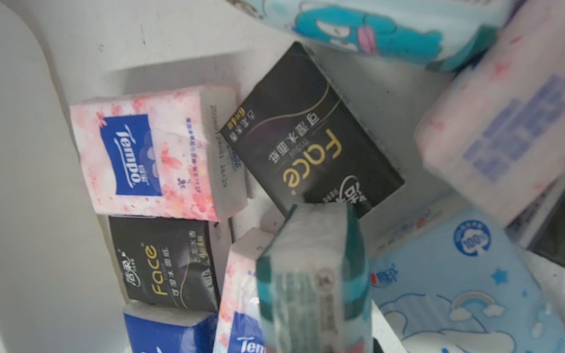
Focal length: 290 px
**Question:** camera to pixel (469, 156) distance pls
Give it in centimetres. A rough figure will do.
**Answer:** 6 centimetres

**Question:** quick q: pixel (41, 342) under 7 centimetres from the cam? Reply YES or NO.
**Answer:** NO

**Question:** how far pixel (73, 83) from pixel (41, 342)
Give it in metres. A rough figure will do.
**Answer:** 0.11 metres

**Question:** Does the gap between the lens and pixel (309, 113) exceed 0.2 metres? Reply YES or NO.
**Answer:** NO

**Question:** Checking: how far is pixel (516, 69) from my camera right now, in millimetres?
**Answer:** 57 millimetres

